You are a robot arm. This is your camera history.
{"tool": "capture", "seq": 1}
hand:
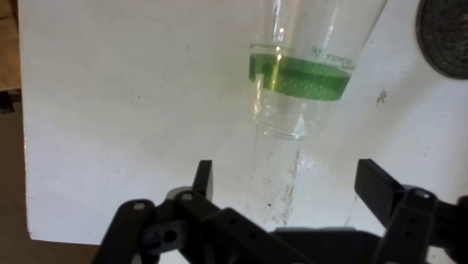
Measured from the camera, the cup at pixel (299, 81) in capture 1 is 160 mm away.
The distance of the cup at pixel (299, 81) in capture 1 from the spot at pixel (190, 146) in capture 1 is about 106 mm.
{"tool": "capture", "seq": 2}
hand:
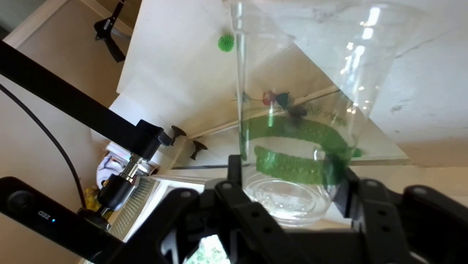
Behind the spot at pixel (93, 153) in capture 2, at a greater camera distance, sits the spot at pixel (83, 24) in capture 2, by 334 mm.
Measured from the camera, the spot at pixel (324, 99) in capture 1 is 166 mm away.
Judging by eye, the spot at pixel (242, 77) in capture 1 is 210 mm from the camera.
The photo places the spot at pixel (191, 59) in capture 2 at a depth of 828 mm.
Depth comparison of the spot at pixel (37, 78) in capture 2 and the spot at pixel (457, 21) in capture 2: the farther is the spot at pixel (37, 78) in capture 2.
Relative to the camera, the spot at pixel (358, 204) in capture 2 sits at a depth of 107 mm.
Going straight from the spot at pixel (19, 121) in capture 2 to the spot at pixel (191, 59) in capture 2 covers 1537 mm.
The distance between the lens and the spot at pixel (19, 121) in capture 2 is 1712 mm.
